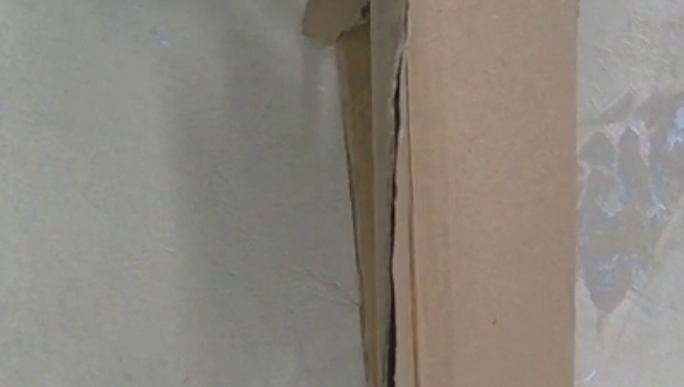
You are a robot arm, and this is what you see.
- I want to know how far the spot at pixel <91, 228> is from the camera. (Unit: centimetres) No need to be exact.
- Roughly 27 centimeters
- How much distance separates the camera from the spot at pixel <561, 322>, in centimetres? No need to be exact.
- Roughly 21 centimeters
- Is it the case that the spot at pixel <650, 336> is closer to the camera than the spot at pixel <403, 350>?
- No
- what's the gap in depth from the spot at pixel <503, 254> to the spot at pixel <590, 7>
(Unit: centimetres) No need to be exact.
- Roughly 10 centimeters
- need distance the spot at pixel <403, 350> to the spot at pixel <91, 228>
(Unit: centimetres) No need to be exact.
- Roughly 13 centimeters
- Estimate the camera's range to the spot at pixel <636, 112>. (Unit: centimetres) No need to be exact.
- Roughly 32 centimeters
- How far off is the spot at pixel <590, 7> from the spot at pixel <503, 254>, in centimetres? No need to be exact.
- Roughly 15 centimeters
